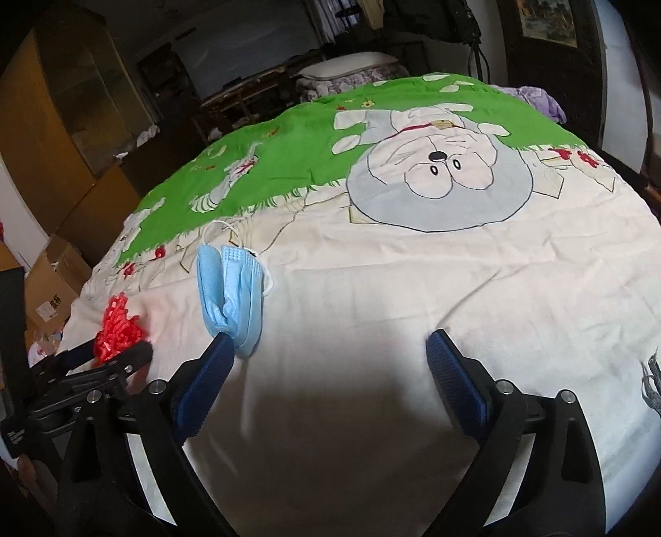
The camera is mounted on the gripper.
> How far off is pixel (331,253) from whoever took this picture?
Roughly 16.2 cm from the viewpoint.
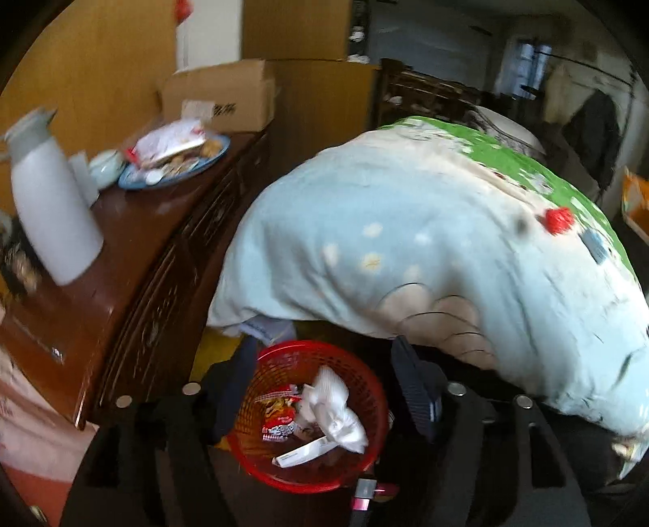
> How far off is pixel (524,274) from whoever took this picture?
Roughly 21.1 cm from the viewpoint.
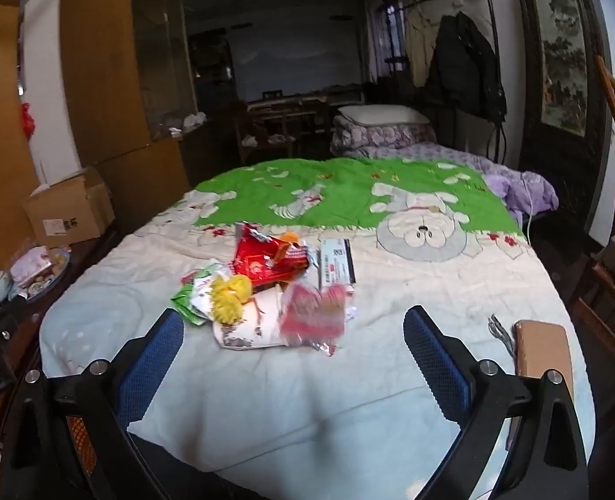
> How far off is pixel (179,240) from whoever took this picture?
Roughly 54.9 cm from the viewpoint.
